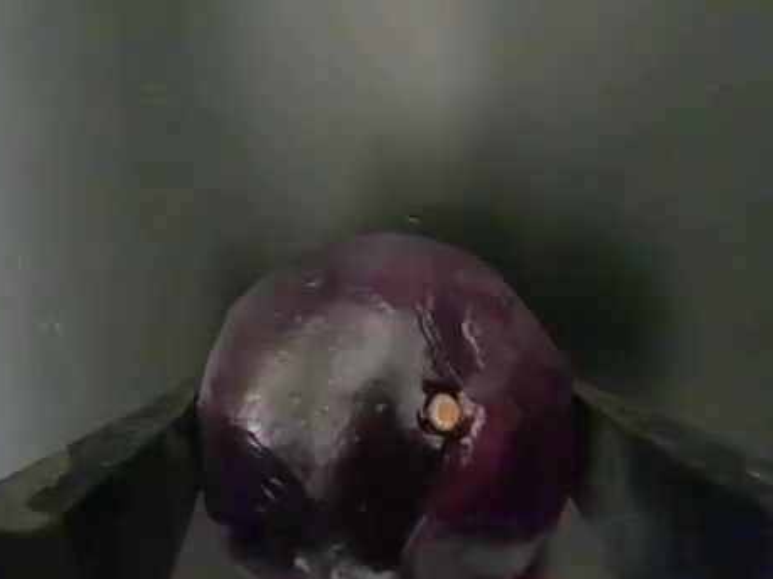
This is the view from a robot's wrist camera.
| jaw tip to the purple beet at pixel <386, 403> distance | 2.9 cm |
